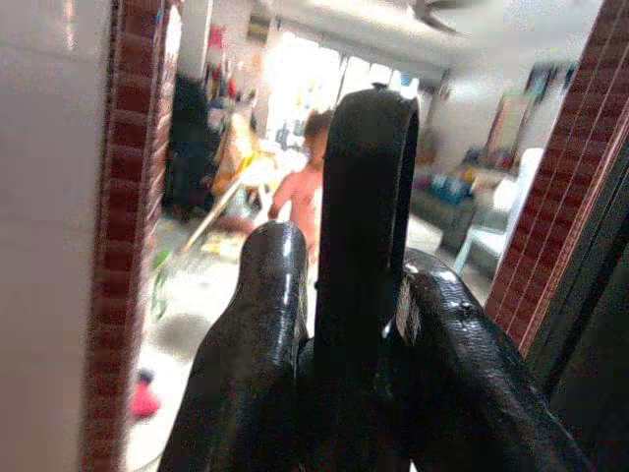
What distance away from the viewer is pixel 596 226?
0.852 m

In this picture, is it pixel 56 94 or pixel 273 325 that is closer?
pixel 273 325

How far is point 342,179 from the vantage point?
63 mm

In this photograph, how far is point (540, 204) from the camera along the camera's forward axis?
986 mm

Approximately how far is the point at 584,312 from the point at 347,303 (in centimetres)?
103.5

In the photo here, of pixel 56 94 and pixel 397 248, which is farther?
pixel 56 94

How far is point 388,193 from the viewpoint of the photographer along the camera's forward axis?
0.062 m

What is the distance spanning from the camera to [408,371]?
2.77 inches

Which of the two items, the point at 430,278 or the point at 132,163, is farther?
the point at 132,163

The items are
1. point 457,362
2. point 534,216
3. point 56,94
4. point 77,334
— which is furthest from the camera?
point 534,216

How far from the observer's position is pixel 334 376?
0.068 meters

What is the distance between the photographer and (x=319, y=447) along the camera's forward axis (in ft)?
0.230

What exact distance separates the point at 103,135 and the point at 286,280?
61.6 cm

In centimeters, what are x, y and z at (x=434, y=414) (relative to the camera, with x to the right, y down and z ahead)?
(1.8, 2.8, 6.2)

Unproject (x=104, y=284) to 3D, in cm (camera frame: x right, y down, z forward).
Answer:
(-35.7, 8.4, 66.9)

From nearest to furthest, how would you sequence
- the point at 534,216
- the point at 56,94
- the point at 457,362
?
1. the point at 457,362
2. the point at 56,94
3. the point at 534,216

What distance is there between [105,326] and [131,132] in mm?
341

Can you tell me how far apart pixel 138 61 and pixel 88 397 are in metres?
0.598

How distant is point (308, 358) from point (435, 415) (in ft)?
0.078

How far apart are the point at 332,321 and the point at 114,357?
77.3cm

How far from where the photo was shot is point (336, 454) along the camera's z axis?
69mm

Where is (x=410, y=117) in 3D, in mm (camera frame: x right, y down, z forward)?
(14, -18, 61)

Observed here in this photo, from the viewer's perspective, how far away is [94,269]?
662mm
